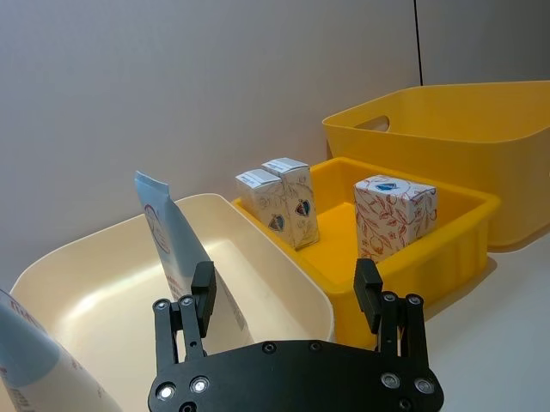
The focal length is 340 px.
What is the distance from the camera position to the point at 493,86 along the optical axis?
0.45 metres

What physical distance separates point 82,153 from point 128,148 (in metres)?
0.05

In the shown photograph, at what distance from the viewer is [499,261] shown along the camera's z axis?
0.32 metres

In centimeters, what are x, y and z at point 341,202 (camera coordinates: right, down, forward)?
(9.9, -0.8, 49.8)

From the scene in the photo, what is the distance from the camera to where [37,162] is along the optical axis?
39.1 centimetres

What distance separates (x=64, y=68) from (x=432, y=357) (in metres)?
0.46

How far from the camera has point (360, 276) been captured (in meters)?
0.17

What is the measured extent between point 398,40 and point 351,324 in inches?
18.68

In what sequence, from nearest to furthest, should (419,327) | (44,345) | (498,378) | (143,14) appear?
(419,327)
(44,345)
(498,378)
(143,14)

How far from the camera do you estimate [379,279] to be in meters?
0.16

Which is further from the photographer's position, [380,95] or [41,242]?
[380,95]

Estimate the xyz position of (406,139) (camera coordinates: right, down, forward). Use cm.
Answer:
(13.9, -7.1, 35.2)

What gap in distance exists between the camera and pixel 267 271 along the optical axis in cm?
33.8

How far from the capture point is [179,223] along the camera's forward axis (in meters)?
0.21

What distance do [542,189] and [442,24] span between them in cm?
38.3

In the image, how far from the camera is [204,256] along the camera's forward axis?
225 mm

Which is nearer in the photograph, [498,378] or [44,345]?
[44,345]

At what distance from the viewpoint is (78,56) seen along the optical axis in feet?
1.24

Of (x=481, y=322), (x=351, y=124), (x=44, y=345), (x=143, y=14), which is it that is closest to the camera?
(x=44, y=345)

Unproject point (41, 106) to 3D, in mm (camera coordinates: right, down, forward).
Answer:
(-262, -114, 377)

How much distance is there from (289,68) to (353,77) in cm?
11.1

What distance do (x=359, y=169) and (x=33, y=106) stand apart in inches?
15.42

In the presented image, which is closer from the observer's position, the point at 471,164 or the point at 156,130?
the point at 471,164
